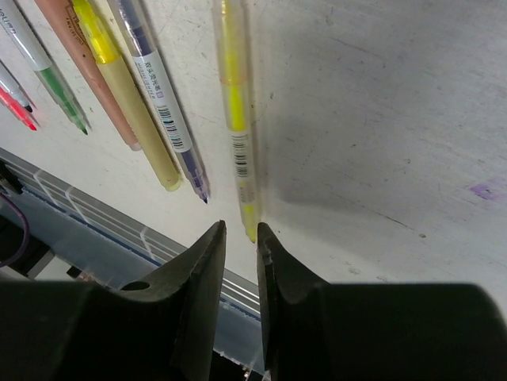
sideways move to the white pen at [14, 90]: 14.8cm left
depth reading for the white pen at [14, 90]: 19.7cm
